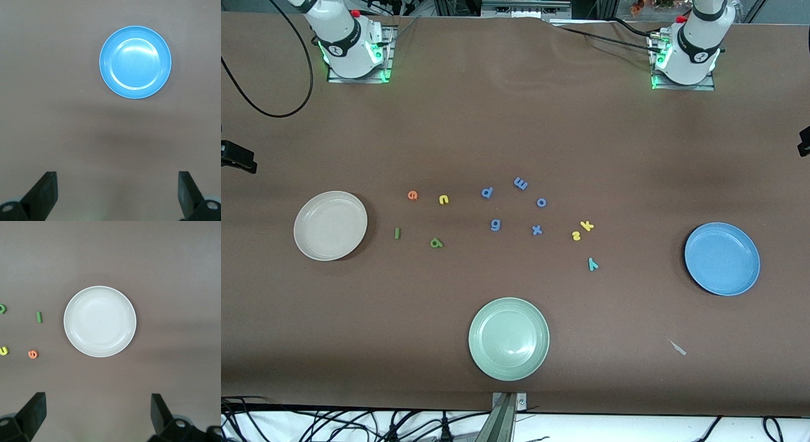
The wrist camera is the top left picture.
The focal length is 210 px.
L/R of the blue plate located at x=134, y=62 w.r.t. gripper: Right
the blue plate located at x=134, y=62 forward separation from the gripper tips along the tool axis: 0.422 metres
